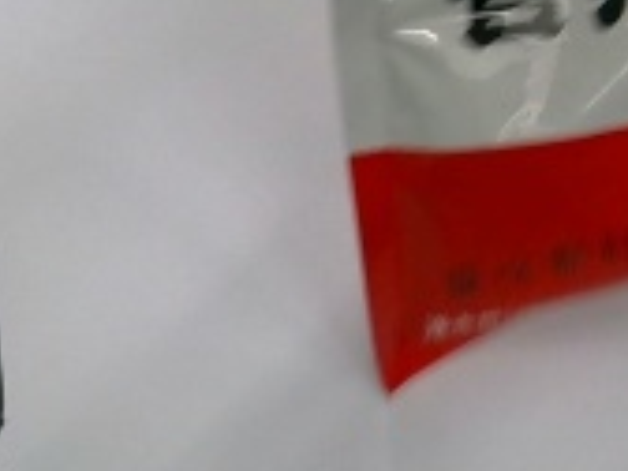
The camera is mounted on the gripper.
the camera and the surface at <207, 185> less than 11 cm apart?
No.
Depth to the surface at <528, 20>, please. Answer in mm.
Roughly 164 mm from the viewpoint.
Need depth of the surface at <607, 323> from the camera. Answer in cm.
Around 22.1 cm.
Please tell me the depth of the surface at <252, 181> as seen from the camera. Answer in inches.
It's 9.5 in away.
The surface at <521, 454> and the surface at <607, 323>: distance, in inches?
Roughly 1.7 in in a straight line.
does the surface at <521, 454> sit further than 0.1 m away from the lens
Yes.
